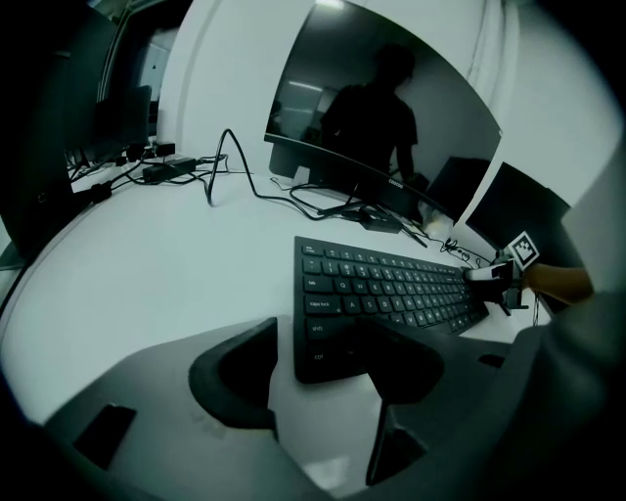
The spot at pixel (257, 273) is at a depth of 139 millimeters.
The 3D distance between the spot at pixel (257, 273) and the spot at pixel (370, 272) comes to 108 millimeters.
The spot at pixel (255, 192) appears at a camera distance of 270 millimeters.
Straight-line distance, the spot at pixel (327, 207) to the spot at pixel (255, 192): 155 millimeters.
Seen from the camera, the spot at pixel (370, 272) lies at a depth of 132 millimeters.
